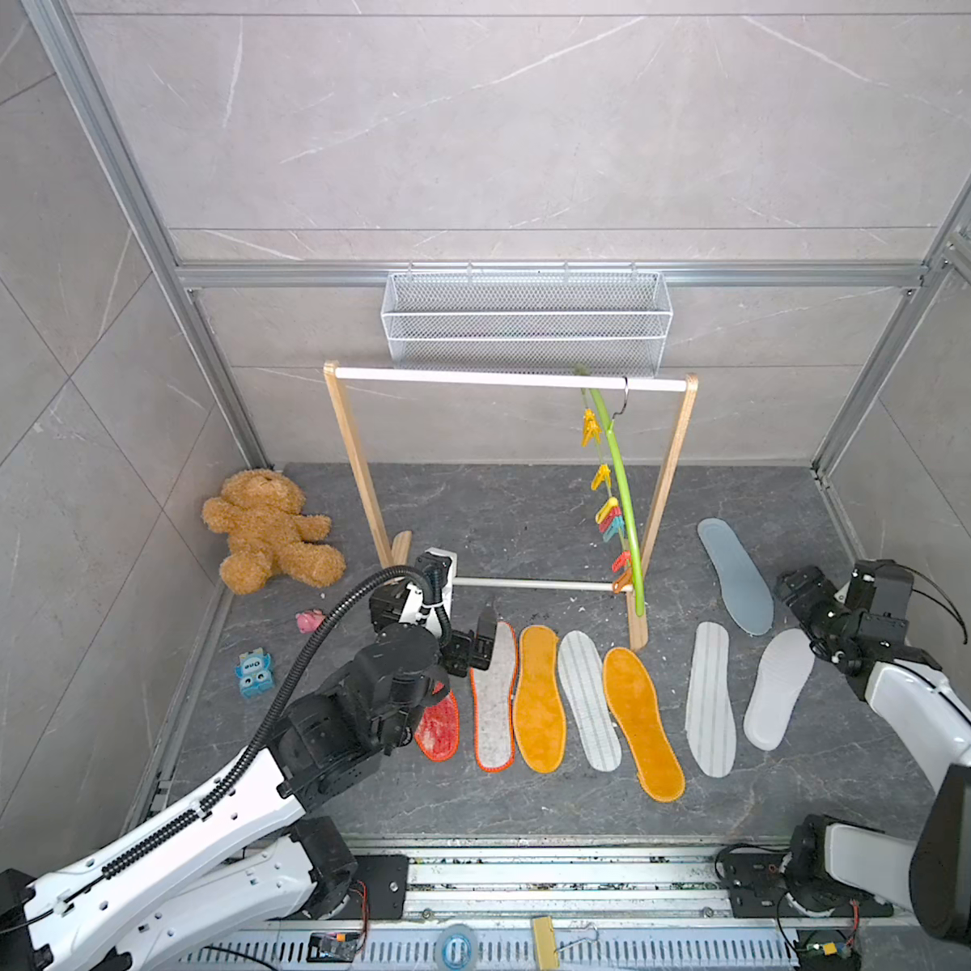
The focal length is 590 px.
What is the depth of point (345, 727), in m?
0.52
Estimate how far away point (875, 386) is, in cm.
108.9
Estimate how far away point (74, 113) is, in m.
0.74
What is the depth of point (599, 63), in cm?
73.0
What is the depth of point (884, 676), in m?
0.60
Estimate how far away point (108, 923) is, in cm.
41.1
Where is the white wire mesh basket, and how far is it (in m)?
(588, 333), 0.955 m
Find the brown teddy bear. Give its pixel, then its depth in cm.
(261, 516), 103.5 cm
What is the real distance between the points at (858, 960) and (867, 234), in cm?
99.9
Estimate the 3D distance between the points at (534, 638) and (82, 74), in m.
0.97
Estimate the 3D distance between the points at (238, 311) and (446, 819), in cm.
87.3
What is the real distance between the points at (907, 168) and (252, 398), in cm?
113.6
